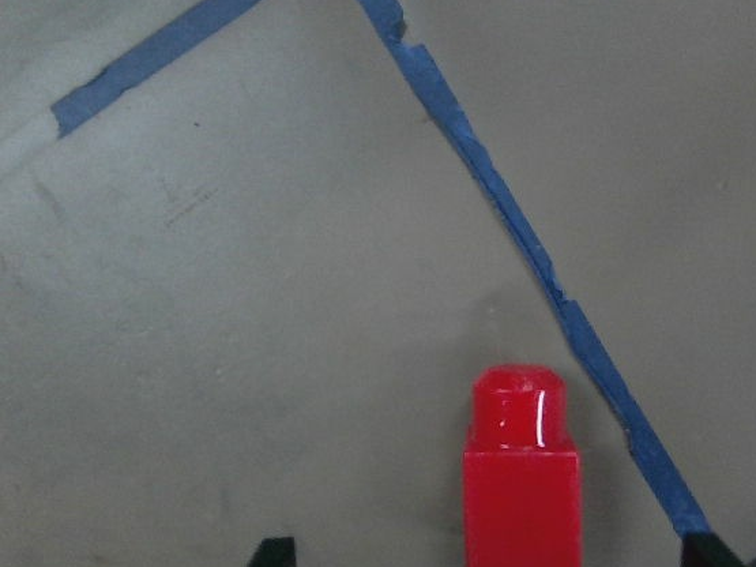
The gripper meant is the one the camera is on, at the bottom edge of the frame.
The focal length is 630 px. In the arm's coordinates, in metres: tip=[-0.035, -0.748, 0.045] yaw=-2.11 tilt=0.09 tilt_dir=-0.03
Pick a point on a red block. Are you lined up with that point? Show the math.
Red block: pixel (522, 491)
Spot straight below the gripper: (484, 535)
Error right in the image ≈ 0.010 m
Error up in the image ≈ 0.012 m
Image right, in the arm's axes = (cos(yaw), sin(yaw)) = (cos(-2.11), sin(-2.11)) = (-0.513, -0.858)
Image up, in the arm's axes = (-sin(yaw), cos(yaw)) = (0.858, -0.513)
Move = error right × image right + error up × image up = 0.010 × (-0.513, -0.858) + 0.012 × (0.858, -0.513) = (0.005, -0.015) m
New position = tip + move = (-0.035, -0.748) + (0.005, -0.015) = (-0.030, -0.763) m
Distance to move = √(0.005² + (-0.015)²) = 0.016 m
Lined up (within 0.02 m)? 0.016 < 0.02, so yes
